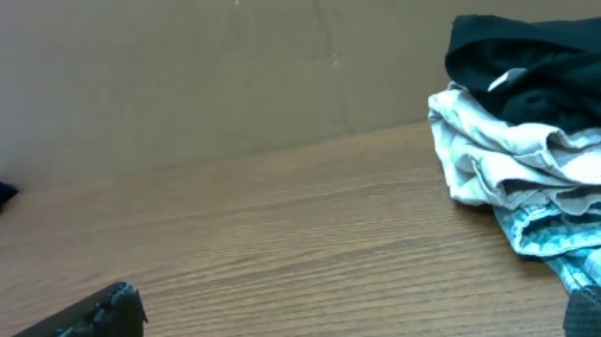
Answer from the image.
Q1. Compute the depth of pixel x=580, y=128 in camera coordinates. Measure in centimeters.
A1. about 31.5cm

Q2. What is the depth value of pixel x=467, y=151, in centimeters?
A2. about 37.1cm

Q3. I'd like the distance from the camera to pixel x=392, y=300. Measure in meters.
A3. about 0.352m

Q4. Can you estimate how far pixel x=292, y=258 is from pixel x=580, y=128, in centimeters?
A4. about 27.6cm

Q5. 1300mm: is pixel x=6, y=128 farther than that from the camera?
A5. no

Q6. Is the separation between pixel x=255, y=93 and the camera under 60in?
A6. yes

